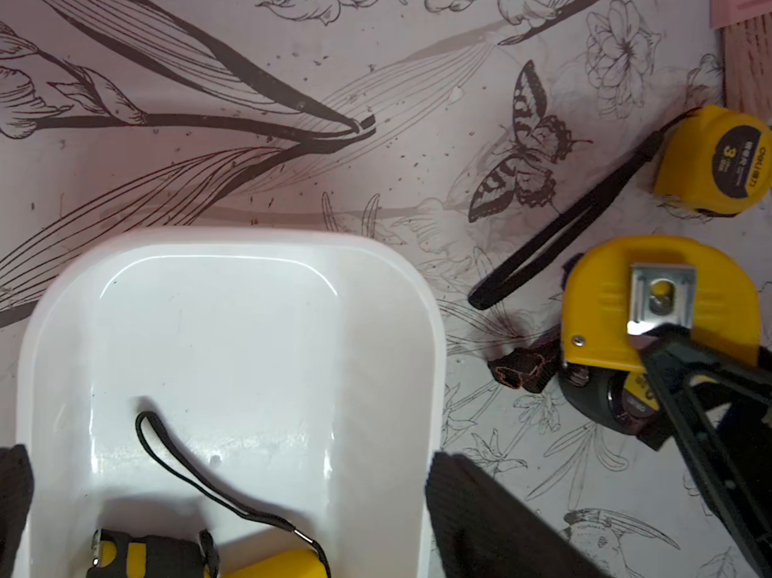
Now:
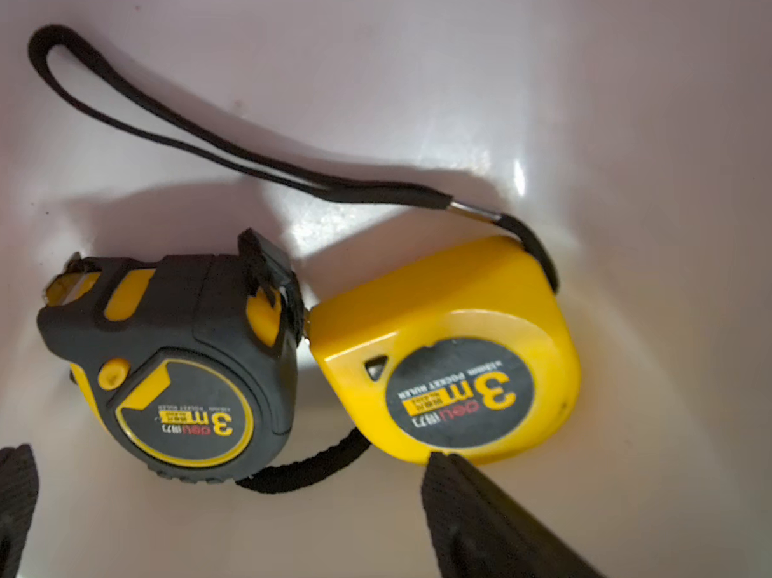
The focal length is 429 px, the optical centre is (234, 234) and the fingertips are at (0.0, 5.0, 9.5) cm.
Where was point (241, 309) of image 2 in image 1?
out of view
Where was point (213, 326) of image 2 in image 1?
out of view
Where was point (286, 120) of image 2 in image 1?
[234, 475]
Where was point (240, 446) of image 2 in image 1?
out of view
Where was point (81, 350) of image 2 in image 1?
out of view
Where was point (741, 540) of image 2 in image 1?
out of view
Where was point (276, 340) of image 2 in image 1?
out of view
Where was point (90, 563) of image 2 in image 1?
out of view
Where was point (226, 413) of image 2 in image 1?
out of view
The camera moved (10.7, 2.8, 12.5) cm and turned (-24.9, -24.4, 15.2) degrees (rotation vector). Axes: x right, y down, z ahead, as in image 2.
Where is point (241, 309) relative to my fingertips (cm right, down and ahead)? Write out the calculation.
Same point in image 1: out of view, so can't triangulate
Depth: about 10.9 cm
Right of the camera = (x - centre x) * depth / focal length = (241 - 234) * 10.9 / 429 = 0.2 cm
Down from the camera = (y - centre y) * depth / focal length = (309 - 234) * 10.9 / 429 = 1.9 cm
Offset = (right, down, depth) - fingertips = (0.2, 1.9, 10.9) - (0.0, 5.0, 9.5) = (0.2, -3.1, 1.4) cm
Would the fingertips close on that exact spot? no
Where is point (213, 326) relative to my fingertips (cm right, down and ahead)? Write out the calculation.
Same point in image 1: out of view, so can't triangulate
Depth: about 10.6 cm
Right of the camera: about -0.5 cm
Down from the camera: about 2.1 cm
Offset = (right, down, depth) - fingertips = (-0.5, 2.1, 10.6) - (0.0, 5.0, 9.5) = (-0.5, -2.9, 1.1) cm
Would the fingertips close on that exact spot? no
